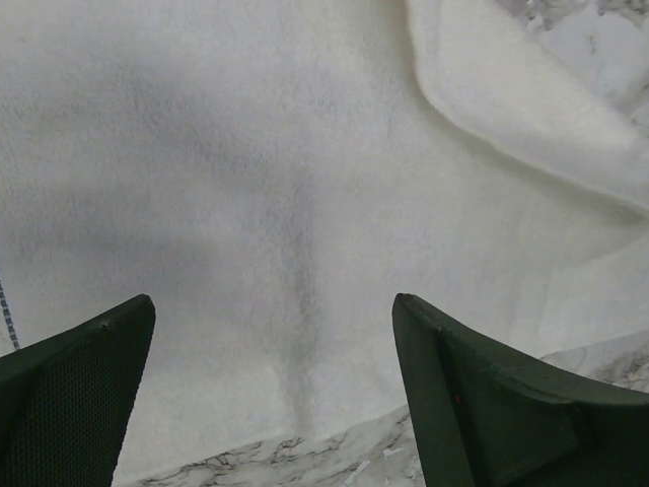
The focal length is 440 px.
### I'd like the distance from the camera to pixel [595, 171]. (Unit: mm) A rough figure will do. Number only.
322

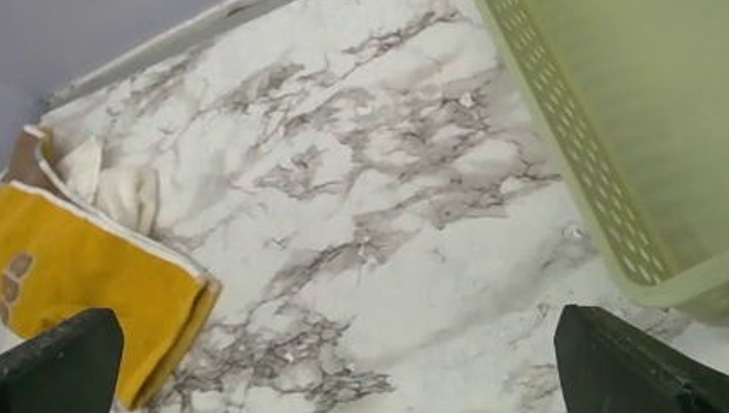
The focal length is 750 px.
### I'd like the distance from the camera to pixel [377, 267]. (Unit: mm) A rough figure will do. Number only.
478

